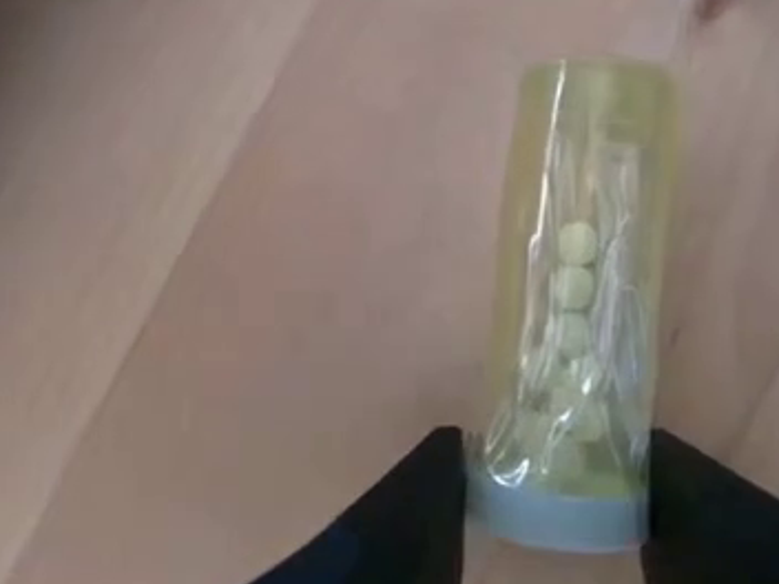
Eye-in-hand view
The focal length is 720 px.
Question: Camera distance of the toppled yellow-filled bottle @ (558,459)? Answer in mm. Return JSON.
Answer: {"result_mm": 90}

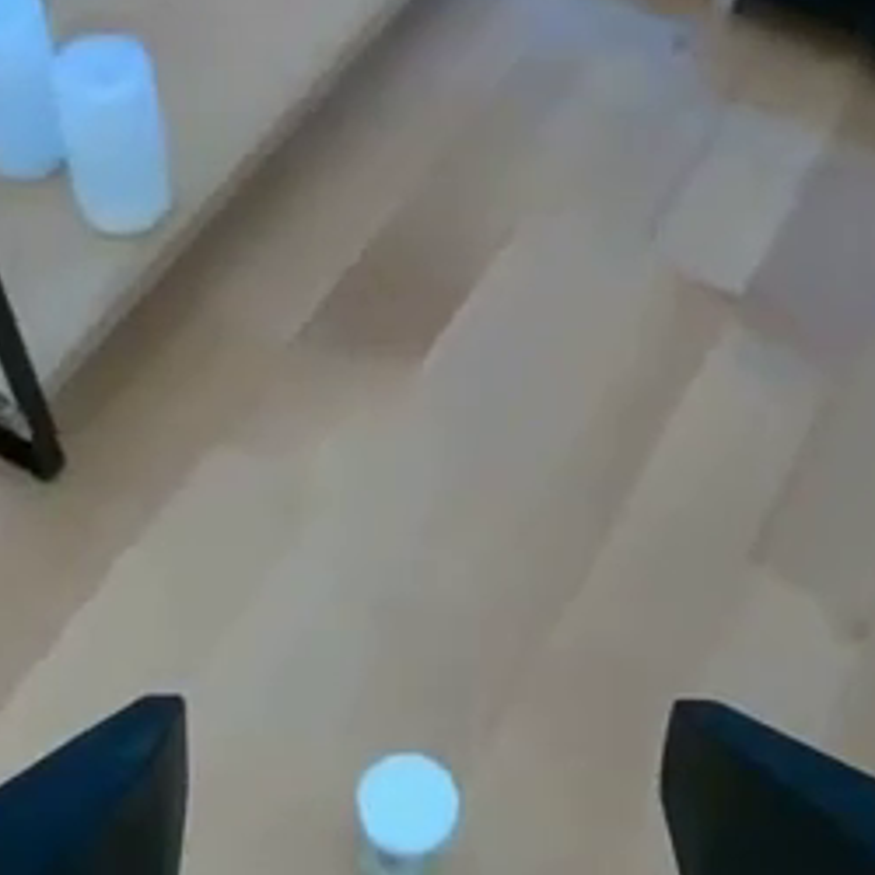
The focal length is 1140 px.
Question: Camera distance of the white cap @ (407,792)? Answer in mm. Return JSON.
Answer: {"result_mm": 297}

